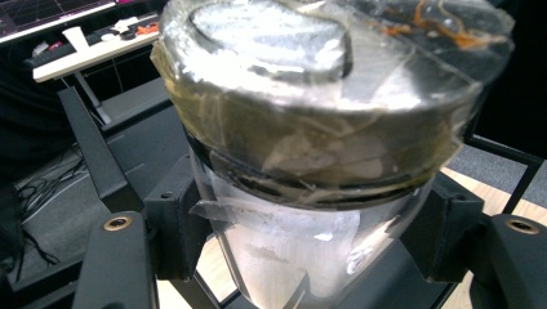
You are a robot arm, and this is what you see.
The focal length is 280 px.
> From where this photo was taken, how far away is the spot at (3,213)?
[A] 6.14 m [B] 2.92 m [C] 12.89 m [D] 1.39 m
[D]
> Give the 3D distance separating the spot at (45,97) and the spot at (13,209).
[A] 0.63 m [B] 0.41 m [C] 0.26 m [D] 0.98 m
[A]
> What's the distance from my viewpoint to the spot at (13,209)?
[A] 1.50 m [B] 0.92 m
[A]
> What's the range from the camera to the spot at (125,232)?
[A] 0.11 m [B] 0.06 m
[B]
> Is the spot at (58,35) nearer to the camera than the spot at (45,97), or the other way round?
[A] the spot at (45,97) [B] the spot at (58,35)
[B]
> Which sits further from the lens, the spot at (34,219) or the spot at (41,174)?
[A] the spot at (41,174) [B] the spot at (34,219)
[A]
